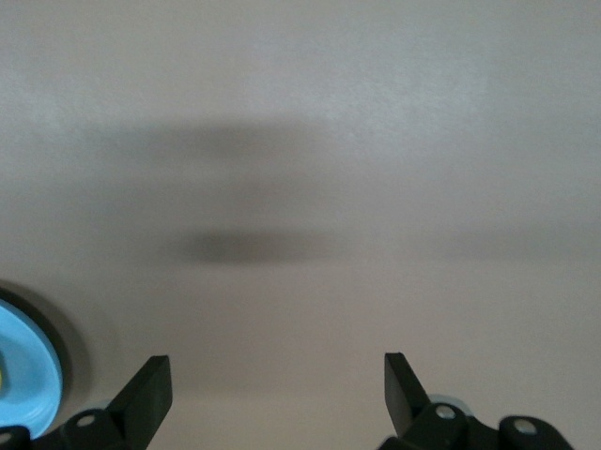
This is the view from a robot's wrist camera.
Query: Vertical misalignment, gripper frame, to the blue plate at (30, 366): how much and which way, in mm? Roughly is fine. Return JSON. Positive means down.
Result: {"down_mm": 114}
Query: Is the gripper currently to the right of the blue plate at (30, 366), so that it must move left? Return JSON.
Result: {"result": true}
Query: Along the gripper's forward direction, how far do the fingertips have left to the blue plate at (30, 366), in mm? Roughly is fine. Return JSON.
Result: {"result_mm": 210}
